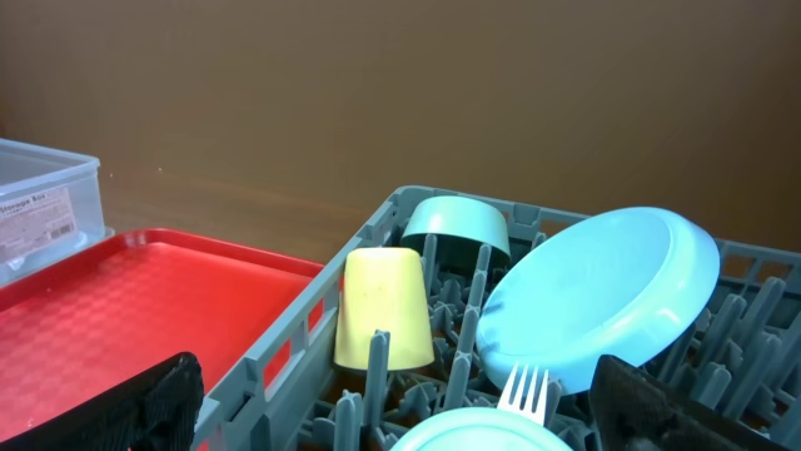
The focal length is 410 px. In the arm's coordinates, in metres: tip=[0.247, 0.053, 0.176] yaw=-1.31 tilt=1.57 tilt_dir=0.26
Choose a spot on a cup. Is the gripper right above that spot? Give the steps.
Cup: pixel (384, 307)
Going straight down, the gripper lands: below the image
Gap right in the image ≈ -0.001 m
Gap up in the image ≈ 0.164 m
Image right, in the arm's axes = (cos(yaw), sin(yaw)) = (cos(-1.31), sin(-1.31)) = (0.258, -0.966)
Image up, in the arm's axes = (-sin(yaw), cos(yaw)) = (0.966, 0.258)
Move = gap right · image right + gap up · image up = -0.001 · (0.258, -0.966) + 0.164 · (0.966, 0.258) = (0.158, 0.043) m
Goal = tip + move = (0.247, 0.053) + (0.158, 0.043) = (0.405, 0.096) m
Length of the move = √(0.158² + 0.043²) = 0.164 m
Lined up (within 0.02 m)? 0.164 ≥ 0.02, so no
